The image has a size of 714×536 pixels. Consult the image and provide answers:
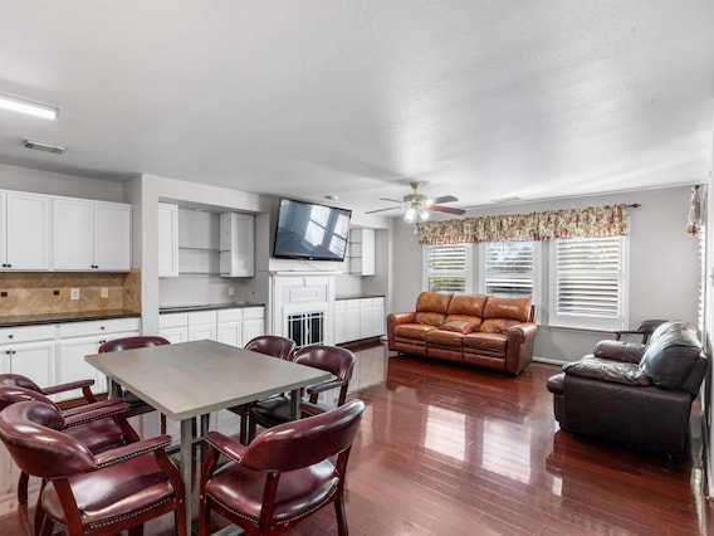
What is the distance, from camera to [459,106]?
266 centimetres

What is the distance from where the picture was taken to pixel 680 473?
2.84m

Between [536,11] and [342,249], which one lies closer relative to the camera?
[536,11]

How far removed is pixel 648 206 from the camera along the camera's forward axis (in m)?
5.34

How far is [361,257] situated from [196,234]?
10.9ft

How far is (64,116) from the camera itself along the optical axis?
271 cm

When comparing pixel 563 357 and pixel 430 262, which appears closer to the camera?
pixel 563 357

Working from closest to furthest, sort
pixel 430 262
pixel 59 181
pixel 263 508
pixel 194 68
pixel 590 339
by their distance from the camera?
pixel 263 508 → pixel 194 68 → pixel 59 181 → pixel 590 339 → pixel 430 262

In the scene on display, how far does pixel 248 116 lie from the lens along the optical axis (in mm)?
2811

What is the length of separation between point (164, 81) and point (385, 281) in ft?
20.0

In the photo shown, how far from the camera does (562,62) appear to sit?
2112 mm

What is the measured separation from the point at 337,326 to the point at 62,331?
13.3 feet

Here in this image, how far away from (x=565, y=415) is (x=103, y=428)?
3465 mm

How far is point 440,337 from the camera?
19.2 feet

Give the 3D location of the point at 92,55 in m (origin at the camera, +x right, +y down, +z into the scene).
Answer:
(-1.36, -1.08, 1.96)

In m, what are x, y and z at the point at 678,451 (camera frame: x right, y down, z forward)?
(2.33, 1.33, 2.98)

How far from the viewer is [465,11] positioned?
1.68m

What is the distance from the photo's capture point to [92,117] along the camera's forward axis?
2.75m

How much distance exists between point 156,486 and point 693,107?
382 cm

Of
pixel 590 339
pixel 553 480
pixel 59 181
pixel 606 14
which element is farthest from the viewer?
pixel 590 339

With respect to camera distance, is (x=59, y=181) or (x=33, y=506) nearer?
(x=33, y=506)

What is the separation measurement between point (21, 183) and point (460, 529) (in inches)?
201

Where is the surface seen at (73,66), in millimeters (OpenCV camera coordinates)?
(-1525, -1084, 2051)
